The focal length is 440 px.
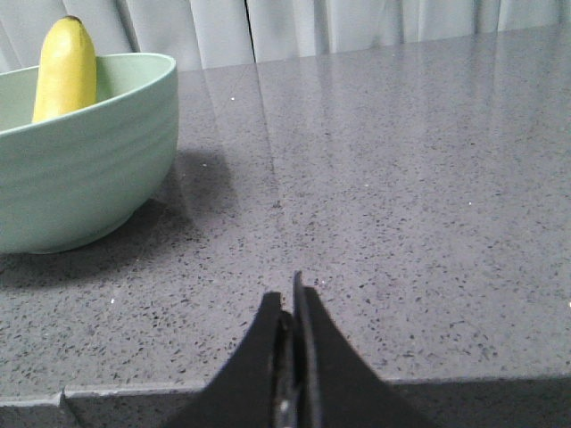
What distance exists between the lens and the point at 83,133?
0.727 ft

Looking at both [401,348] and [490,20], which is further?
[490,20]

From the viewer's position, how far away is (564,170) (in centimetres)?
29.9

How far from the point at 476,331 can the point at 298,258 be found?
0.328ft

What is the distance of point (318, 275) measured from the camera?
0.782ft

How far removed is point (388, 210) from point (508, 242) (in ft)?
0.23

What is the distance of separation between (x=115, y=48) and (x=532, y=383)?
75.7cm

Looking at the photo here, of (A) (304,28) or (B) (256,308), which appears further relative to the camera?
(A) (304,28)

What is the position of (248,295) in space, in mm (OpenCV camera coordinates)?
(-18, 48, 231)

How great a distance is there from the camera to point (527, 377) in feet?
0.56

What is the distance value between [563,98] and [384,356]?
0.35 m

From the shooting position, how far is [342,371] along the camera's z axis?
0.249 feet

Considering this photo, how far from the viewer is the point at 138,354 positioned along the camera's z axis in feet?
0.68

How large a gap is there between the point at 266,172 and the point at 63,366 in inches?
8.02

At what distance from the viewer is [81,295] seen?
0.820 feet

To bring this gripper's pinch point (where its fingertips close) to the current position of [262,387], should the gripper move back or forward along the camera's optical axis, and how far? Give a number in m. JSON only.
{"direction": "back", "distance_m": 0.045}

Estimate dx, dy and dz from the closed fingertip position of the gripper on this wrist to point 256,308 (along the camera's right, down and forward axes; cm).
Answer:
(-1.6, 2.1, 10.5)

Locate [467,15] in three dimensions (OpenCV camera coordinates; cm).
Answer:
(28.7, -29.2, 68.7)

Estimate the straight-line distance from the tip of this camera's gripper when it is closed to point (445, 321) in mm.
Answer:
110

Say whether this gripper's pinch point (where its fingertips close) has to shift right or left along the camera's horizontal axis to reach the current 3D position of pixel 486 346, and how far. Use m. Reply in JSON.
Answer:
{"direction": "right", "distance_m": 0.082}

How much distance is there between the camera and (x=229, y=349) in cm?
20.1

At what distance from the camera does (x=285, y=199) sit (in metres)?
0.32

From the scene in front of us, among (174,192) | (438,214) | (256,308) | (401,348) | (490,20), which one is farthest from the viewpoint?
(490,20)

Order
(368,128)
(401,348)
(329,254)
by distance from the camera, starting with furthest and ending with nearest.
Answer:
(368,128), (329,254), (401,348)

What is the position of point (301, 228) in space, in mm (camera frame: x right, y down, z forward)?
(12, 16, 280)

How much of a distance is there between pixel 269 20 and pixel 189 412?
722 mm

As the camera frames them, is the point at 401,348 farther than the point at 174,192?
No
